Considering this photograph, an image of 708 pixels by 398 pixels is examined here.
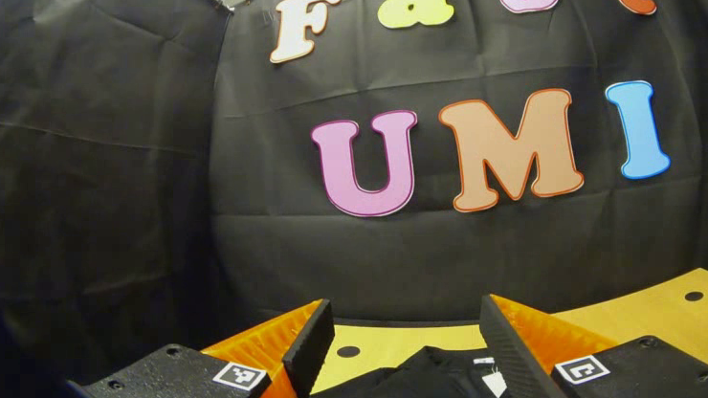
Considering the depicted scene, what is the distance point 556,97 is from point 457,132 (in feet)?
0.877

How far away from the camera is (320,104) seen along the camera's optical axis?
816mm

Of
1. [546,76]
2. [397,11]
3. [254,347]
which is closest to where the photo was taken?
[254,347]

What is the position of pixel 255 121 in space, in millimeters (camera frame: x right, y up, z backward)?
(-322, 267, -910)

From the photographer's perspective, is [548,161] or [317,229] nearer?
[548,161]

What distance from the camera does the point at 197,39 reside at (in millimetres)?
825

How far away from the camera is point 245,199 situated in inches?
36.25

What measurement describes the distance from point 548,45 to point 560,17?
4.80 inches

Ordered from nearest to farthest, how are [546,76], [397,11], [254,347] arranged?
[254,347] < [546,76] < [397,11]

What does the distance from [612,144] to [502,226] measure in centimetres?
36.3

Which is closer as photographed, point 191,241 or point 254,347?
point 254,347

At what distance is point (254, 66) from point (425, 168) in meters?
0.714

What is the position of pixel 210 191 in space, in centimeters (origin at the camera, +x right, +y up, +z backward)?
(-50.1, 1.2, -97.8)

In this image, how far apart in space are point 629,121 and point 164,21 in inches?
53.48

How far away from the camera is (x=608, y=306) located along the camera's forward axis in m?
0.470

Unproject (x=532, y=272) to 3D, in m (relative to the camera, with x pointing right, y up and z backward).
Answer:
(0.418, -0.219, -0.625)

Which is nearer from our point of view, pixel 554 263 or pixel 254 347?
pixel 254 347

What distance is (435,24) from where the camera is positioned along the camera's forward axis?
2.198 feet

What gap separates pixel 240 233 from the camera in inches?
36.39

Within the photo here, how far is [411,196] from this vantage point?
725mm

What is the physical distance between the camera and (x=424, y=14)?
2.226 feet

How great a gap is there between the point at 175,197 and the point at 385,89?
699mm

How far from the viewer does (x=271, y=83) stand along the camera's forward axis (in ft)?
2.913
